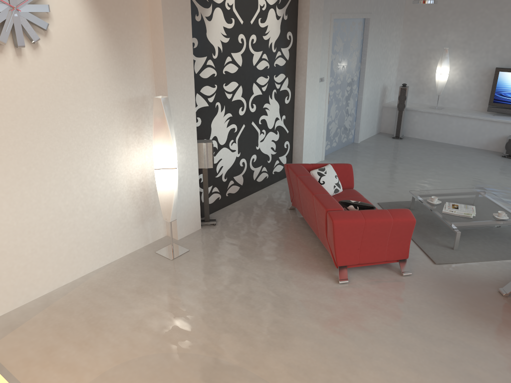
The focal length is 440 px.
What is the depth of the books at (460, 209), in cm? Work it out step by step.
Endpoints: (443, 207), (475, 212)
True span ≈ 40.6 cm
Span in pixels = √((475 − 443)² + (212 − 207)²) = 32 px
Depth = focal length × true span ÷ span in pixels = 440 × 40.6 ÷ 32 = 558.2 cm
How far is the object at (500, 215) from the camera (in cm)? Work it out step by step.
Endpoints: (492, 214), (507, 215)
True span ≈ 17.4 cm
Span in pixels = √((507 − 492)² + (215 − 214)²) = 15 px
Depth = focal length × true span ÷ span in pixels = 440 × 17.4 ÷ 15 = 510.4 cm
